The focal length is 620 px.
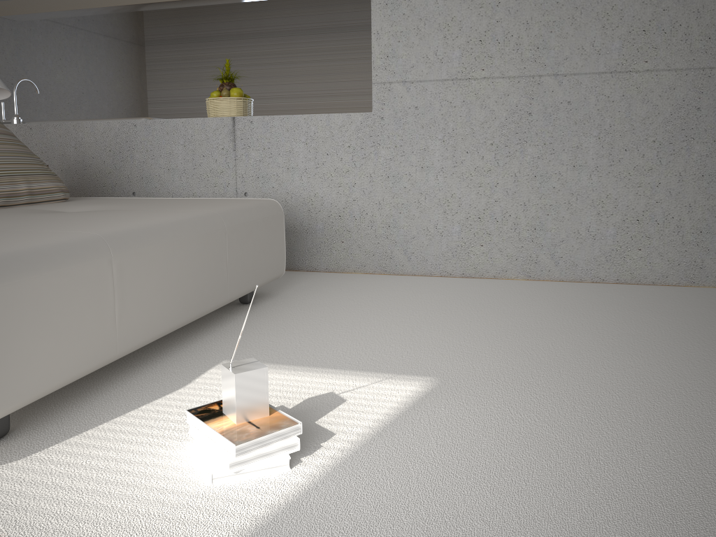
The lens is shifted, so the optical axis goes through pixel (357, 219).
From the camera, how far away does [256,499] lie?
1370 mm

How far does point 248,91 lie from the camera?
8.41 meters

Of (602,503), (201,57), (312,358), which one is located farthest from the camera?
(201,57)

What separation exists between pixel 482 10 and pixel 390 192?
119 centimetres

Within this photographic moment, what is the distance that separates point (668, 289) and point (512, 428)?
2085mm

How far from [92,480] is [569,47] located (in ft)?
10.3

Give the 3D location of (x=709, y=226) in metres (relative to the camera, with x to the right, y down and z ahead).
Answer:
(1.92, 0.04, 3.38)

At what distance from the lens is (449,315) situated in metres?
2.89

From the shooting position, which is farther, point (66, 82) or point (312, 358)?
point (66, 82)

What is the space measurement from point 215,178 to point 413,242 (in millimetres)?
1401

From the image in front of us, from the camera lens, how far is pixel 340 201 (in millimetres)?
3929

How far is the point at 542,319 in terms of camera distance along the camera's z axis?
279cm

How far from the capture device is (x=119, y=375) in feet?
7.10

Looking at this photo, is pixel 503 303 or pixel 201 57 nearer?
pixel 503 303

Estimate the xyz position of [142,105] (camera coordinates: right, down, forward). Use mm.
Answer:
(-3037, -1608, 8731)

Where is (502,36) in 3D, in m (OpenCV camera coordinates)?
(0.83, -1.05, 3.56)

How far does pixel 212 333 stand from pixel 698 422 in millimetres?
1825

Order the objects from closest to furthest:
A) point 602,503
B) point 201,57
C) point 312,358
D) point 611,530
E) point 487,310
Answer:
point 611,530
point 602,503
point 312,358
point 487,310
point 201,57

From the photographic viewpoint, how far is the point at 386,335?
258 cm

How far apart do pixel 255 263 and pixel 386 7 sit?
178 centimetres

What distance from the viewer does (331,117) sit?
3.88 meters

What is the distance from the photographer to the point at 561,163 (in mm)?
3549

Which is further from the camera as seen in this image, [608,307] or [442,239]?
[442,239]
